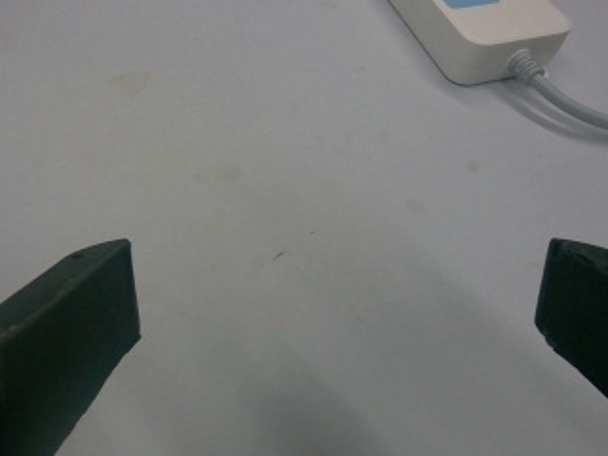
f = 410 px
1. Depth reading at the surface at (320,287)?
17.3 centimetres.
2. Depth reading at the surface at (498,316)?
17.1 centimetres.
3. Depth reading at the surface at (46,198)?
18.7 centimetres.
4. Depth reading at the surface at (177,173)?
19.8 centimetres.
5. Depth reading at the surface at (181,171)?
19.9 centimetres.
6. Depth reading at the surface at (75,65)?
23.3 centimetres.
